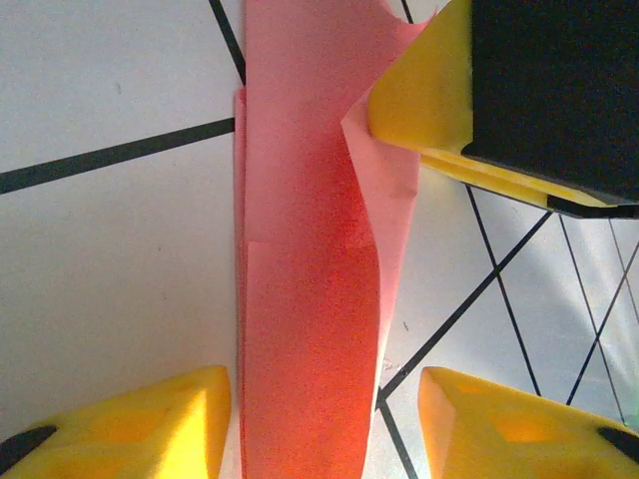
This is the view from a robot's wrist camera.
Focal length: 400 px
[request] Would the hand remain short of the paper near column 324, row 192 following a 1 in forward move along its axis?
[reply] yes
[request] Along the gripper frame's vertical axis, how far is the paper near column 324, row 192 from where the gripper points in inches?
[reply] 1.1 up
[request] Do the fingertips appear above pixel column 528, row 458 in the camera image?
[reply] yes
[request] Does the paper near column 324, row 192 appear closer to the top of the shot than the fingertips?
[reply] yes
